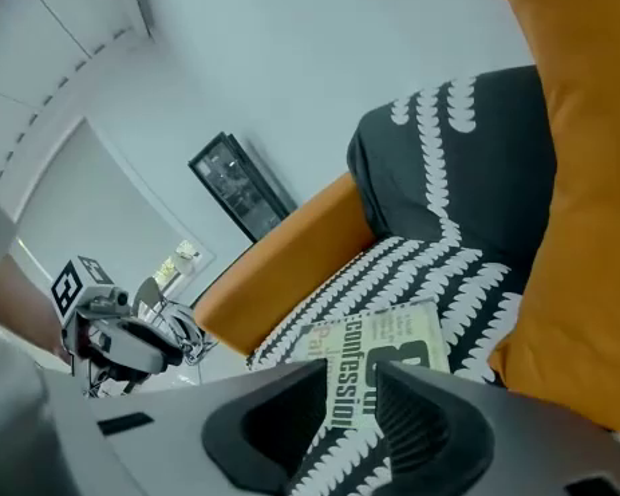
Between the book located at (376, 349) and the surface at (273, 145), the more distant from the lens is the surface at (273, 145).
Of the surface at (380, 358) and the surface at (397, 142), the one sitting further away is the surface at (397, 142).
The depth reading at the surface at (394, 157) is 387 mm.
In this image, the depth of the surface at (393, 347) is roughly 232 mm.
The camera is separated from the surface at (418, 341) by 216 mm.
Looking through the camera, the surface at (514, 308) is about 178 mm away.
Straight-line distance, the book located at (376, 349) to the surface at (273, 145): 1190 mm.
